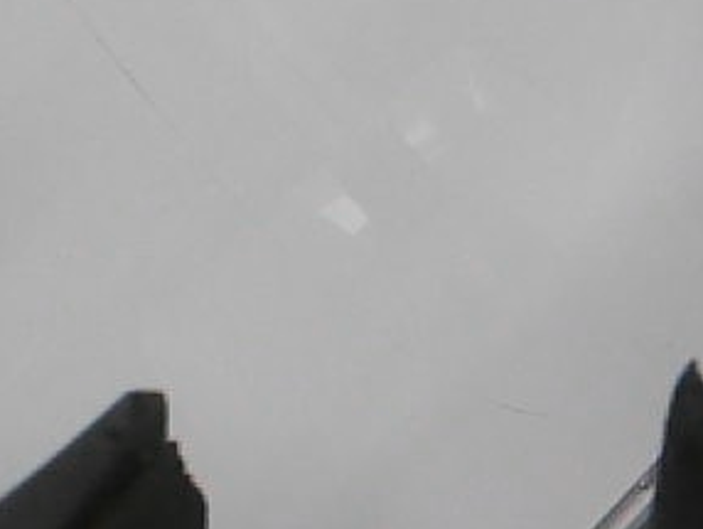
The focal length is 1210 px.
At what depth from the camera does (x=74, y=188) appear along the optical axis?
10.79 inches

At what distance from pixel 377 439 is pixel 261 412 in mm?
40

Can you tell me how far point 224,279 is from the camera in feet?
0.991

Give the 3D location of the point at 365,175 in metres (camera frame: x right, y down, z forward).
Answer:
(0.003, -0.023, 0.309)

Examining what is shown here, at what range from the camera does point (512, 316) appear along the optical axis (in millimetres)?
353

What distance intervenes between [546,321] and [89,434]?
0.886 feet

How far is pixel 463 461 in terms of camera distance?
14.41 inches

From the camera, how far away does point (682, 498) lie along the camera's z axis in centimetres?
10.7

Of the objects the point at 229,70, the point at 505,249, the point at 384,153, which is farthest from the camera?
the point at 505,249

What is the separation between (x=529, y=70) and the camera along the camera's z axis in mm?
319

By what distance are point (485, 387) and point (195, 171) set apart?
0.120 meters

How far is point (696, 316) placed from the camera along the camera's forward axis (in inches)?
15.37

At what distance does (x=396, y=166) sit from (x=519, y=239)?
0.050 metres

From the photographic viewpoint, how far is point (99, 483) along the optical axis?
0.304ft

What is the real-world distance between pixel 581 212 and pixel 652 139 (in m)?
0.030

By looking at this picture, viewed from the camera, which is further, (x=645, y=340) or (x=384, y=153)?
(x=645, y=340)

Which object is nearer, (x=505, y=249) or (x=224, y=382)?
(x=224, y=382)

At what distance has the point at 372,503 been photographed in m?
0.354

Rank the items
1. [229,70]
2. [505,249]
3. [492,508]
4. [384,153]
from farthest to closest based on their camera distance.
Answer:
[492,508]
[505,249]
[384,153]
[229,70]

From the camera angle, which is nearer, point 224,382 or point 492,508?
point 224,382

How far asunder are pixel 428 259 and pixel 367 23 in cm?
7.1

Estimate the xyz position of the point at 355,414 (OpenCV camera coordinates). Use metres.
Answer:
(0.001, 0.042, 0.339)

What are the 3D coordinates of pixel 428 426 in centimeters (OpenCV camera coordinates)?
(2.3, 4.7, 35.4)
